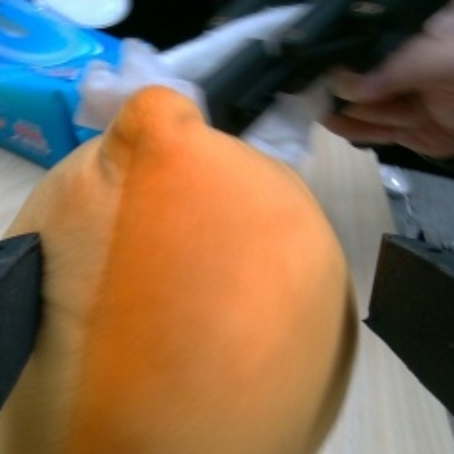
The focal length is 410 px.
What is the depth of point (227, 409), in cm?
9.4
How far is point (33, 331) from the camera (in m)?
0.087
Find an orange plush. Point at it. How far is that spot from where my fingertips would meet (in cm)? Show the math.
Where the fingertips would meet: pixel (207, 254), depth ≈ 11.4 cm
Orange plush: pixel (193, 358), depth ≈ 9.3 cm
Ahead = object depth - fingertip depth = 9.3 - 11.4 = -2.1 cm
Right of the fingertips ≈ -0.5 cm
Down from the fingertips ≈ 2.2 cm
Straight-line distance = √(ahead² + right² + down²) = √((-2.1)² + (-0.5)² + 2.2²) = 3.1 cm
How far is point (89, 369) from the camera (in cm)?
8.0
